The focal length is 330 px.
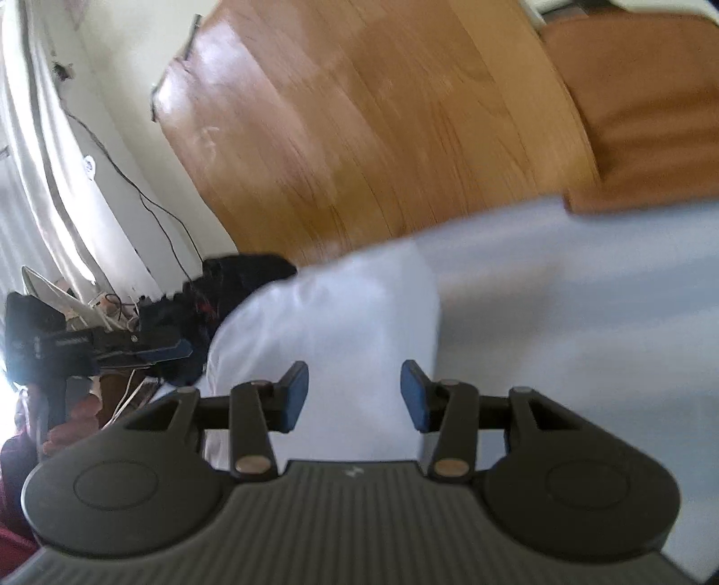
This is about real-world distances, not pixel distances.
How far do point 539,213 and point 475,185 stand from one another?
12.3cm

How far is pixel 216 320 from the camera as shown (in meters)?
0.48

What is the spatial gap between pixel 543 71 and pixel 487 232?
240 mm

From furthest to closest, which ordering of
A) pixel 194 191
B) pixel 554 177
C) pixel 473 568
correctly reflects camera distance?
pixel 194 191 → pixel 554 177 → pixel 473 568

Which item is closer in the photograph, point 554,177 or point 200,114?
point 554,177

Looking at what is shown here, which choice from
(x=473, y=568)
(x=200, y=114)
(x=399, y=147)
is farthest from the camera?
(x=200, y=114)

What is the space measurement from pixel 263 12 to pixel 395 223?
0.46 metres

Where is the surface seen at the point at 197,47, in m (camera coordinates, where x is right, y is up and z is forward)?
(-0.324, 0.502, 0.494)

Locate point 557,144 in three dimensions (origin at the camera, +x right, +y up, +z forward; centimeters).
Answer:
(27.3, 19.9, 35.7)

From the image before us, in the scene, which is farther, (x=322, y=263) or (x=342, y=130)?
(x=322, y=263)

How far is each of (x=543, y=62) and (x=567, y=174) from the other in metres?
0.16

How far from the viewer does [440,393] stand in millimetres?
101

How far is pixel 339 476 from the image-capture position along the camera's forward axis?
0.05 m

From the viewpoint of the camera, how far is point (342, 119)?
19.68 inches

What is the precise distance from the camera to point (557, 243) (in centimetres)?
29.0

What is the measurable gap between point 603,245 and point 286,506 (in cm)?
31.8

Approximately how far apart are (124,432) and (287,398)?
5.5cm

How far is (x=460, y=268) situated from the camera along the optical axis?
13.95 inches

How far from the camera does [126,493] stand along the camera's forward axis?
38 mm

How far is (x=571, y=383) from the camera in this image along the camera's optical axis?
0.529ft

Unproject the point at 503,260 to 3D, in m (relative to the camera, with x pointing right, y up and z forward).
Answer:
(0.153, 0.033, 0.322)

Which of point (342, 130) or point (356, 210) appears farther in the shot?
point (356, 210)

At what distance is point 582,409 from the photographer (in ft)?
0.47
